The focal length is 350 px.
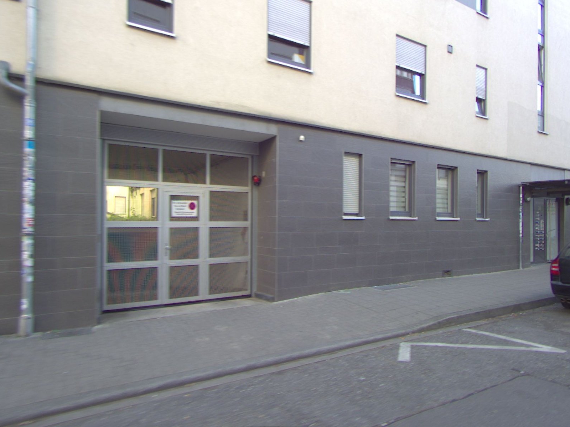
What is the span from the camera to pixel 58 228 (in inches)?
190

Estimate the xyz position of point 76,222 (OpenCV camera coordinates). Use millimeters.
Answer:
(-3009, 126, 4963)

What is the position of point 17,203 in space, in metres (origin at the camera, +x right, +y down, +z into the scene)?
(-3.59, -0.13, 4.59)

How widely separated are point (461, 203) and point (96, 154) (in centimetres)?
906

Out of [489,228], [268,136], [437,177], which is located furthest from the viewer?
[489,228]

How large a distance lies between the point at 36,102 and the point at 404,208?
773 cm

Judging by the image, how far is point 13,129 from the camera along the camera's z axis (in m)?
4.53

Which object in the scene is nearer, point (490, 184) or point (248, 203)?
point (248, 203)

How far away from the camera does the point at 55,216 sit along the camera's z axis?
15.8ft

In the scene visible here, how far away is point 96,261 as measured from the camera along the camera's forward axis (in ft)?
19.0

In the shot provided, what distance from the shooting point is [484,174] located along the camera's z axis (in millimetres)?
10519

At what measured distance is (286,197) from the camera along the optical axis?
6.86 metres

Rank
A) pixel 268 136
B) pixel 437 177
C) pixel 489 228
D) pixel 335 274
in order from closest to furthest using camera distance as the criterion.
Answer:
pixel 268 136 → pixel 335 274 → pixel 437 177 → pixel 489 228

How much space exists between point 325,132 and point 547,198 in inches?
394

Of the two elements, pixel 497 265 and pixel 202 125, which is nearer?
pixel 202 125

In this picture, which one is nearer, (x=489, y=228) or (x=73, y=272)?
(x=73, y=272)

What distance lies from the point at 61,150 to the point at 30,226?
1088 mm

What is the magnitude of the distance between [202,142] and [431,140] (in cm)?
592

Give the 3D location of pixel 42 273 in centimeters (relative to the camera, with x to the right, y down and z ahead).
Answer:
(-336, 80, 472)

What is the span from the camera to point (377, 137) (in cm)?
816

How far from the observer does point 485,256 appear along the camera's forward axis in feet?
34.2

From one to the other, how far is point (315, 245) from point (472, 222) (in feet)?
18.1

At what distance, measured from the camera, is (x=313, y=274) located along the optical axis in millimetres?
7149
